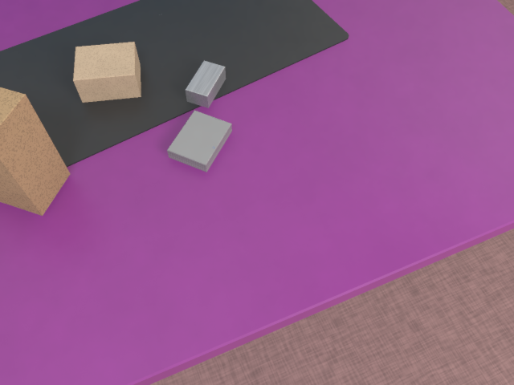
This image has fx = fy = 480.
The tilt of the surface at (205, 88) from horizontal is 1 deg.
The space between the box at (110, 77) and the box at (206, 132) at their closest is 8 centimeters.
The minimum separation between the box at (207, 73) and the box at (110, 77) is 6 centimeters.
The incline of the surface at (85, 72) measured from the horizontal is 0 deg.
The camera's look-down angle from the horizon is 58 deg.
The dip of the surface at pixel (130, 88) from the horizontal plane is 90 deg.
